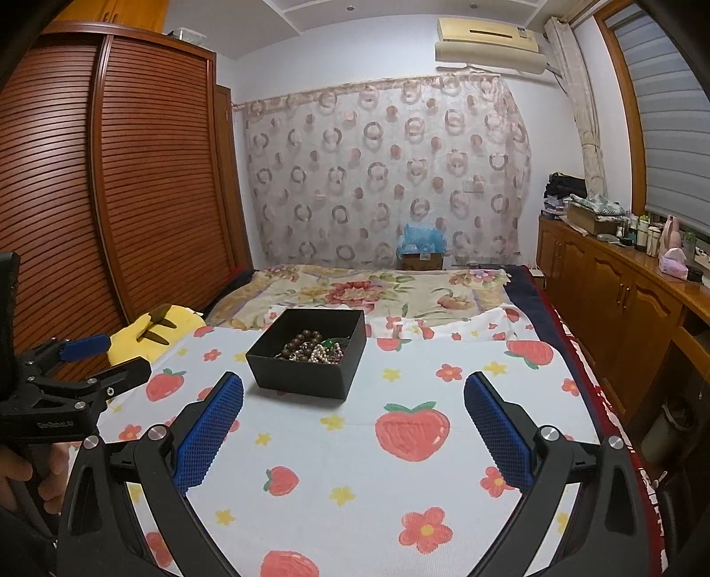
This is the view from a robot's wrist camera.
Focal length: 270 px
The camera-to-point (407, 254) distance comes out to 1.979m.
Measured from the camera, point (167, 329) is 0.676m away.
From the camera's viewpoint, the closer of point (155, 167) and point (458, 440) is point (458, 440).
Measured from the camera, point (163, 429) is 0.062m away.
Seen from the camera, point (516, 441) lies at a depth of 0.064m.
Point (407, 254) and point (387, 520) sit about 1.914m from each other.
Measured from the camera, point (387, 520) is 0.174m away.
